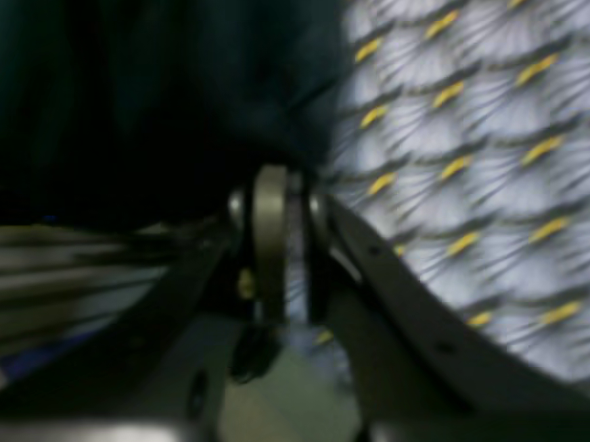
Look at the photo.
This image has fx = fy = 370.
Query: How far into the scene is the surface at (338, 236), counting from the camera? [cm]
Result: 8.8 centimeters or so.
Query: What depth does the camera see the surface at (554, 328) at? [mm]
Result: Close to 130 millimeters.
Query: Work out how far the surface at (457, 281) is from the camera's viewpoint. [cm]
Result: Estimated at 14.1 centimeters.
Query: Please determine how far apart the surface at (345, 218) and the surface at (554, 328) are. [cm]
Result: 9.4 centimeters or so.
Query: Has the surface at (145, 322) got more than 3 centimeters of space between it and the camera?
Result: yes
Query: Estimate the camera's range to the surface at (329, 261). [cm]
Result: Roughly 8.8 centimeters from the viewpoint.
